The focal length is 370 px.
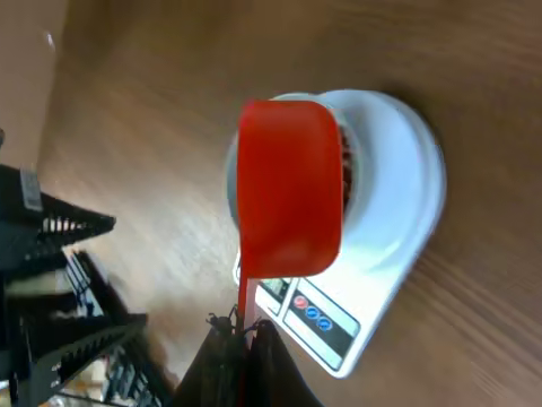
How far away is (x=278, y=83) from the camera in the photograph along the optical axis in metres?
0.381

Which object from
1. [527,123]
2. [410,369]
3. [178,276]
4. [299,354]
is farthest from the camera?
[178,276]

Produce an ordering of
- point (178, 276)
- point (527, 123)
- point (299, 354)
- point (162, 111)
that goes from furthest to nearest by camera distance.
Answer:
point (162, 111), point (178, 276), point (299, 354), point (527, 123)

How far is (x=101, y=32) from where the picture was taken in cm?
67.0

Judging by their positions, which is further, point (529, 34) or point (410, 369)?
point (410, 369)

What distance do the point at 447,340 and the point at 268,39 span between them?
328mm

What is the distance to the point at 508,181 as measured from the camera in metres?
0.249

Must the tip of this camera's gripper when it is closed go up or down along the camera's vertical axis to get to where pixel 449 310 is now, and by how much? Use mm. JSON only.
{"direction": "down", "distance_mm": 42}

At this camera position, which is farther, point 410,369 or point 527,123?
point 410,369

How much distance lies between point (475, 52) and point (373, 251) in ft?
0.517

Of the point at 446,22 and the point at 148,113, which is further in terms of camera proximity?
the point at 148,113

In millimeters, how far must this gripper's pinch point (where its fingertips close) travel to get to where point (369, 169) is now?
197

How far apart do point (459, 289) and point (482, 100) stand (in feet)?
0.439

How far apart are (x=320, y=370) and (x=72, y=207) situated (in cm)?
25.6

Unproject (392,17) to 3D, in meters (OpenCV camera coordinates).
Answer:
(0.099, -0.152, 0.304)

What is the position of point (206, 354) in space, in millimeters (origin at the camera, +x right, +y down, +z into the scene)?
(-13, 29, 71)

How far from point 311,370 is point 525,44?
1.003 feet

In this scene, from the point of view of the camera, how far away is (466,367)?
0.858 ft

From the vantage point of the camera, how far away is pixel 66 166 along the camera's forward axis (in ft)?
2.490

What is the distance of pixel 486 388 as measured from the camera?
0.832ft

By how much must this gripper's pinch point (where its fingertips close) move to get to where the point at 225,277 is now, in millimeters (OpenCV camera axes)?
(-48, 51, 329)

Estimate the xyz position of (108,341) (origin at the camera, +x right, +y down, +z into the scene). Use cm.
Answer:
(-10.5, 8.9, 23.0)

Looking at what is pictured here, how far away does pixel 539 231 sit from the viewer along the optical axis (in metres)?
0.238

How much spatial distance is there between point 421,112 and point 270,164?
235 millimetres

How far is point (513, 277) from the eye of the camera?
24.6 centimetres

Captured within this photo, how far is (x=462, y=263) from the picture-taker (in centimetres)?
26.5

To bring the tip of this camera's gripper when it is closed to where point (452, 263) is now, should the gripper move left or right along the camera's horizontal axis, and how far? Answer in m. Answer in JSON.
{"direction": "right", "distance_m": 0.135}
